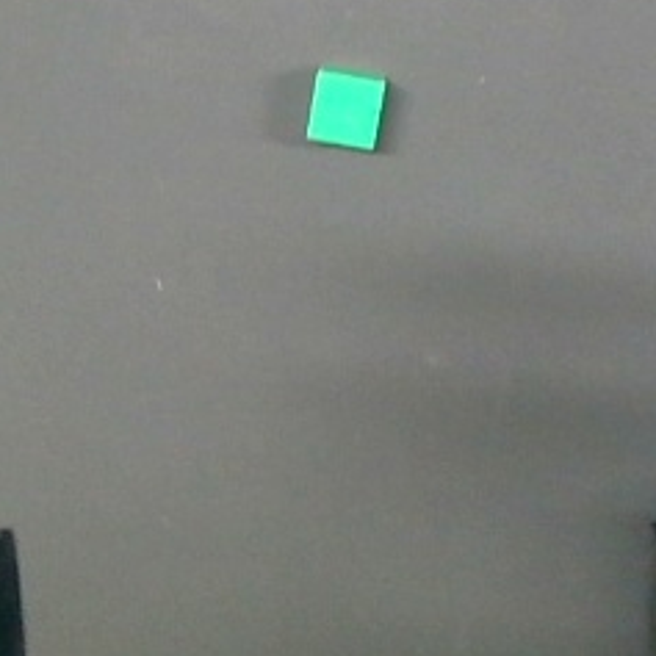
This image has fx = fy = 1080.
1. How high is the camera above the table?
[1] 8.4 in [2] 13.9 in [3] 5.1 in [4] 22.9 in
4
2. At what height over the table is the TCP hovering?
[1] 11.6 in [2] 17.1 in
2
